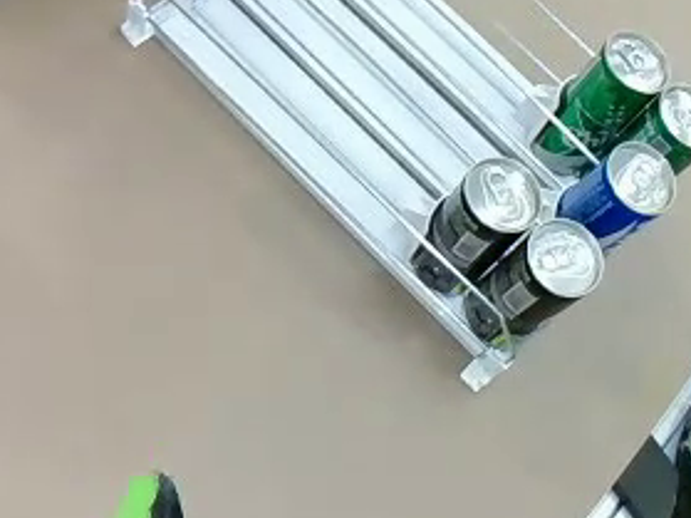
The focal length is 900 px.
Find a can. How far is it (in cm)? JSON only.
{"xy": [496, 204], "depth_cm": 54.0}
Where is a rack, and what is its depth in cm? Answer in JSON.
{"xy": [313, 35], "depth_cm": 70.3}
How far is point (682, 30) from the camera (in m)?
0.826
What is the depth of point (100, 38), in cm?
65.7
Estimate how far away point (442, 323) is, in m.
0.636
